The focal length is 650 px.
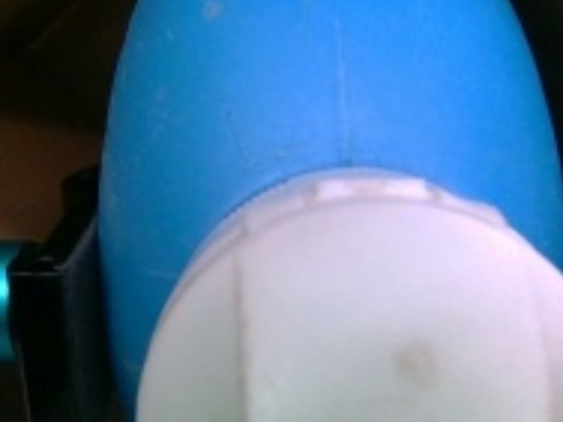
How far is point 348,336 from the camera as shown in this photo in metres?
0.058

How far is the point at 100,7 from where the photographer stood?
0.700 ft

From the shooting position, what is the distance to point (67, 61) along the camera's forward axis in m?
0.217

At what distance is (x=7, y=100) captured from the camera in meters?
0.172

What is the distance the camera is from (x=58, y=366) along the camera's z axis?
3.21 inches

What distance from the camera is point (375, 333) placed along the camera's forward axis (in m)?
0.058
